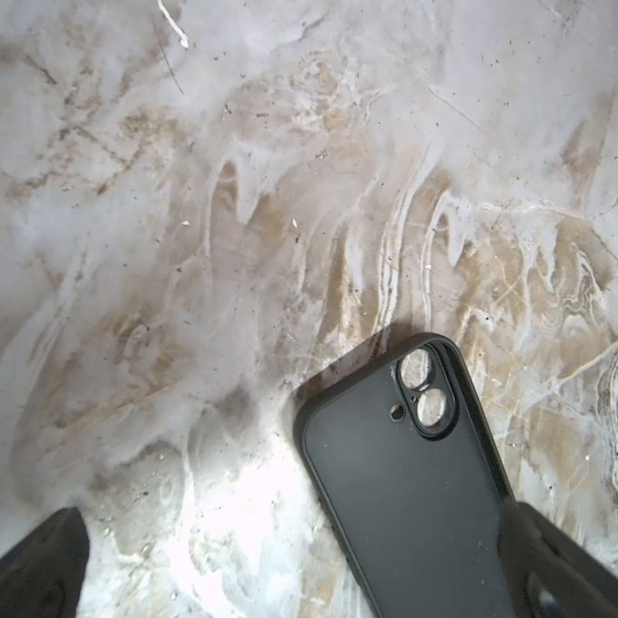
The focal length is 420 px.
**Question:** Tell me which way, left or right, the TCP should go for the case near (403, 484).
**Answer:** right

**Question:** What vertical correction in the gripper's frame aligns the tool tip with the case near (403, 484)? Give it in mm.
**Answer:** 56 down

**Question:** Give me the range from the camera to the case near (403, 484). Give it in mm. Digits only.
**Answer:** 173

